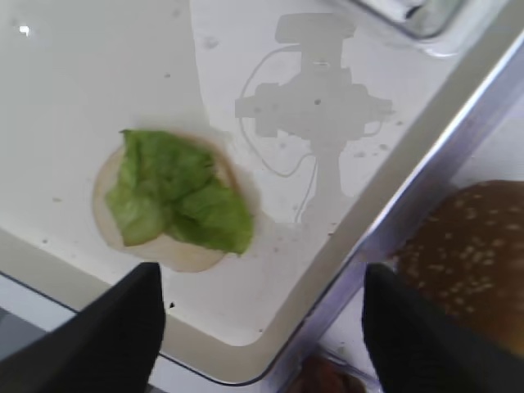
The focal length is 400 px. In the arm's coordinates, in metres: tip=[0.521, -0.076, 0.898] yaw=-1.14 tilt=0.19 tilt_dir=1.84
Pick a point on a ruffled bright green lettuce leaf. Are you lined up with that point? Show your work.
Ruffled bright green lettuce leaf: pixel (177, 191)
Where the gripper would land: (300, 170)
Gap right in the picture ≈ -0.064 m
Gap up in the picture ≈ -0.007 m
Picture right, in the arm's axes = (cos(yaw), sin(yaw)) = (cos(-1.14), sin(-1.14)) = (0.418, -0.909)
Picture up, in the arm's axes = (-sin(yaw), cos(yaw)) = (0.909, 0.418)
Move = gap right × picture right + gap up × picture up = -0.064 × (0.418, -0.909) + (-0.007) × (0.909, 0.418) = (-0.033, 0.055) m
Target = tip + move = (0.521, -0.076) + (-0.033, 0.055) = (0.488, -0.021) m
Length of the move = √((-0.033)² + 0.055²) = 0.064 m
Lined up (within 0.02 m)? 0.064 ≥ 0.02, so no
